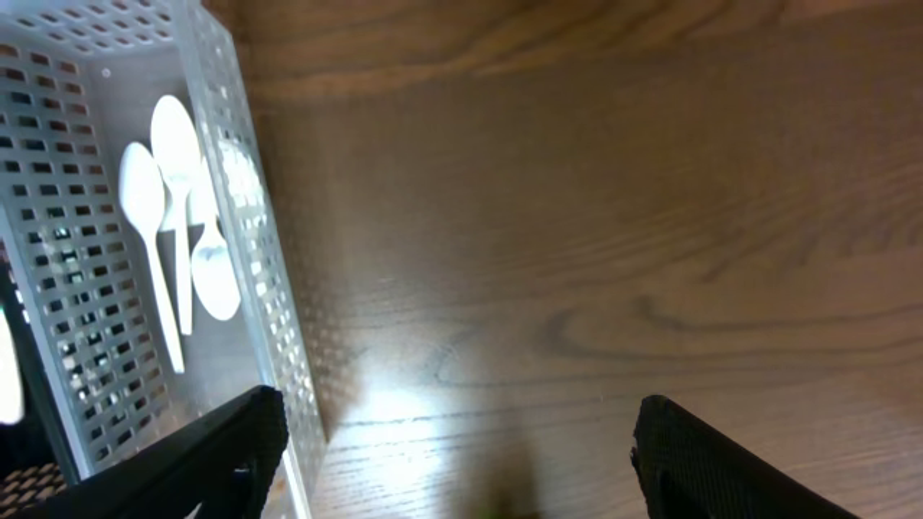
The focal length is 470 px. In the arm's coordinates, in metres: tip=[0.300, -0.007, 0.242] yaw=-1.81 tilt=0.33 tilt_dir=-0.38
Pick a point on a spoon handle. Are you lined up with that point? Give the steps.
Spoon handle: pixel (162, 296)
Going straight down, the gripper lands at: (442, 267)
Gap right in the image ≈ -0.204 m
Gap up in the image ≈ -0.021 m
Image right, in the arm's axes = (cos(yaw), sin(yaw)) = (cos(-1.81), sin(-1.81)) = (-0.237, -0.972)
Image up, in the arm's axes = (-sin(yaw), cos(yaw)) = (0.972, -0.237)
Move = gap right × image right + gap up × image up = -0.204 × (-0.237, -0.972) + (-0.021) × (0.972, -0.237) = (0.028, 0.203) m
New position = tip + move = (0.300, -0.007) + (0.028, 0.203) = (0.328, 0.196) m
Length of the move = √(0.028² + 0.203²) = 0.205 m
Lined up (within 0.02 m)? 0.205 ≥ 0.02, so no
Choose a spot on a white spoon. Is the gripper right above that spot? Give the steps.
White spoon: pixel (142, 193)
Going straight down, the gripper lands at: (442, 267)
Gap right in the image ≈ -0.210 m
Gap up in the image ≈ 0.053 m
Image right, in the arm's axes = (cos(yaw), sin(yaw)) = (cos(-1.81), sin(-1.81)) = (-0.237, -0.972)
Image up, in the arm's axes = (-sin(yaw), cos(yaw)) = (0.972, -0.237)
Move = gap right × image right + gap up × image up = -0.210 × (-0.237, -0.972) + 0.053 × (0.972, -0.237) = (0.101, 0.192) m
New position = tip + move = (0.300, -0.007) + (0.101, 0.192) = (0.401, 0.185) m
Length of the move = √(0.101² + 0.192²) = 0.217 m
Lined up (within 0.02 m)? 0.217 ≥ 0.02, so no
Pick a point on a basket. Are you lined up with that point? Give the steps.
Basket: pixel (101, 55)
Going straight down, the gripper lands at: (442, 267)
Gap right in the image ≈ -0.232 m
Gap up in the image ≈ 0.146 m
Image right, in the arm's axes = (cos(yaw), sin(yaw)) = (cos(-1.81), sin(-1.81)) = (-0.237, -0.972)
Image up, in the arm's axes = (-sin(yaw), cos(yaw)) = (0.972, -0.237)
Move = gap right × image right + gap up × image up = -0.232 × (-0.237, -0.972) + 0.146 × (0.972, -0.237) = (0.197, 0.191) m
New position = tip + move = (0.300, -0.007) + (0.197, 0.191) = (0.497, 0.184) m
Length of the move = √(0.197² + 0.191²) = 0.274 m
Lined up (within 0.02 m)? 0.274 ≥ 0.02, so no
